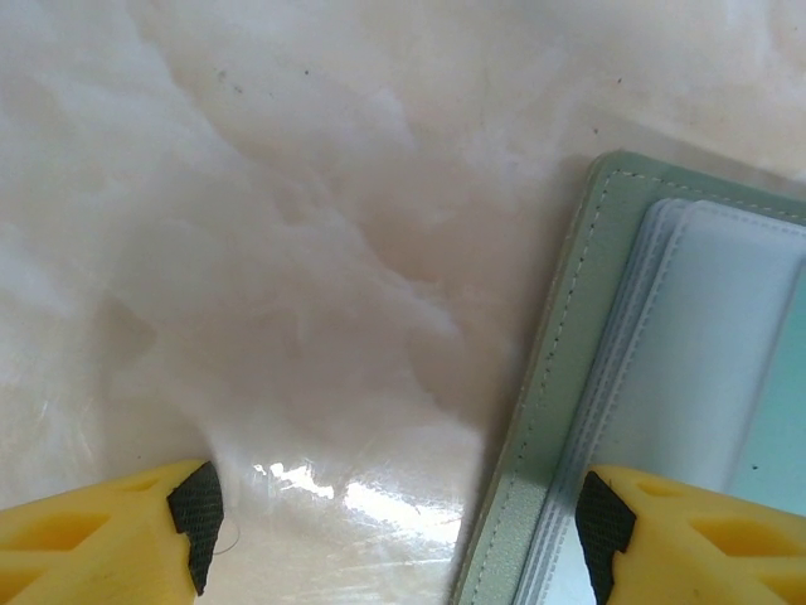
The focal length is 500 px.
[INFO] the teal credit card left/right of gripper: Right
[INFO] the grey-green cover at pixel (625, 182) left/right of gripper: Right
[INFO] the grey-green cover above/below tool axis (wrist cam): 5 cm up
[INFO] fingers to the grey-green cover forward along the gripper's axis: 2 cm
